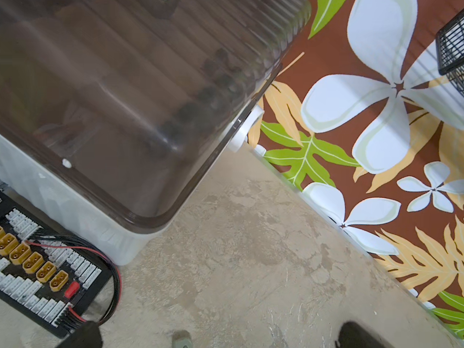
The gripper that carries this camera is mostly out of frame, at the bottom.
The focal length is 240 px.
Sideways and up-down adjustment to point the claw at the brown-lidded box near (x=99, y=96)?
left: 2.2 inches, up: 3.0 inches
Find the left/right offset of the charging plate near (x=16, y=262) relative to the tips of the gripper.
left: 7.3 inches
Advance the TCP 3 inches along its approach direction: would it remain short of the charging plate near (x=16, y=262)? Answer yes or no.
yes
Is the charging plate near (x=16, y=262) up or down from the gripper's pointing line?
down
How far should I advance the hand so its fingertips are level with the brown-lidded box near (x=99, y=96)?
about 2.2 inches
